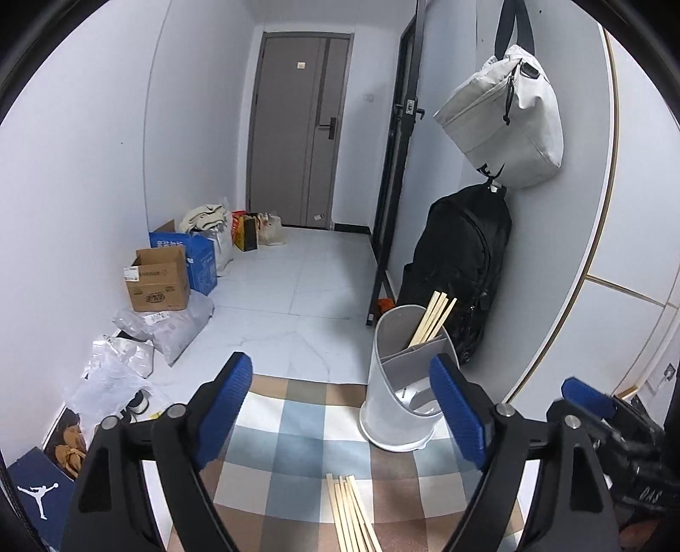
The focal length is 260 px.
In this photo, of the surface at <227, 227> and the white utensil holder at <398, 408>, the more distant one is the surface at <227, 227>.
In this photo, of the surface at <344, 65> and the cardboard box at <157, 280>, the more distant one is the surface at <344, 65>.
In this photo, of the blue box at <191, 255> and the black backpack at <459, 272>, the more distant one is the blue box.
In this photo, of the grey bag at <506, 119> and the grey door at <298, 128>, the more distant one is the grey door.
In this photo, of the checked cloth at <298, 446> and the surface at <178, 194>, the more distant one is the surface at <178, 194>.
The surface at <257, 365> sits 94.9 cm from the camera.
